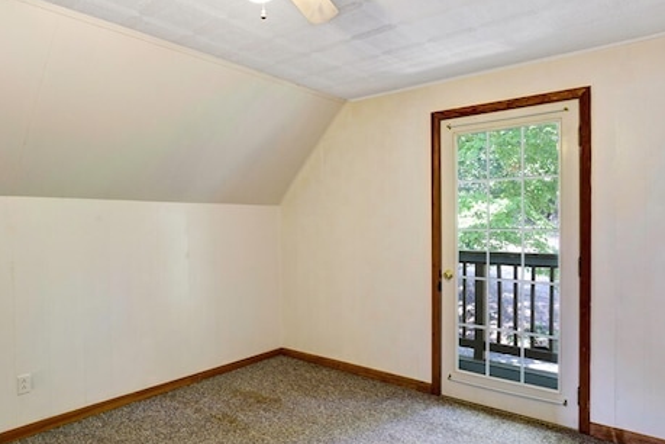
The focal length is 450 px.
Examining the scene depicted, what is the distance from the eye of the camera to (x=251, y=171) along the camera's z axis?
3.89 meters

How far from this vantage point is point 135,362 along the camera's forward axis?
3.34m

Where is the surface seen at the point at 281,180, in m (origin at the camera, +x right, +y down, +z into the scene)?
(-0.48, -0.39, 4.25)

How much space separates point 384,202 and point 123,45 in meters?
2.15

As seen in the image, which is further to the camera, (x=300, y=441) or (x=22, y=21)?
(x=300, y=441)

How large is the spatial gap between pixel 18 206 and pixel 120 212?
65 centimetres

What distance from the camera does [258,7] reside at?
219 centimetres

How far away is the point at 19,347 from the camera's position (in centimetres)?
275

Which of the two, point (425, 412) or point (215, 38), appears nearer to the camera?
point (215, 38)

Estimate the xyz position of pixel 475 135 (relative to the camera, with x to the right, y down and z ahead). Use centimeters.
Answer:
(103, -61, 324)

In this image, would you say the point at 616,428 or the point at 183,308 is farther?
the point at 183,308

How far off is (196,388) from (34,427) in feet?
3.64

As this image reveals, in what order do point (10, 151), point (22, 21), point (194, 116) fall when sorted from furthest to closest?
point (194, 116) → point (10, 151) → point (22, 21)

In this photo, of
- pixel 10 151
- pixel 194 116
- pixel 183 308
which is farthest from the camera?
pixel 183 308

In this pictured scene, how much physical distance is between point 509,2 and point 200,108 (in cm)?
197

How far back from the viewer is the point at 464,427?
9.44 ft

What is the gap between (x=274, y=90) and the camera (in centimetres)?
334

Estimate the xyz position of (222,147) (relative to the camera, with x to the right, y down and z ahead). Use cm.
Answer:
(-84, -57, 346)

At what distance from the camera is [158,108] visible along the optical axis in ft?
9.39

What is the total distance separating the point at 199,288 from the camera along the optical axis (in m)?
3.78

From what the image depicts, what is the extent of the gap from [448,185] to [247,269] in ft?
6.53

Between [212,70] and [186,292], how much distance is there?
1794mm

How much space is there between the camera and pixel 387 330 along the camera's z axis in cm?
369
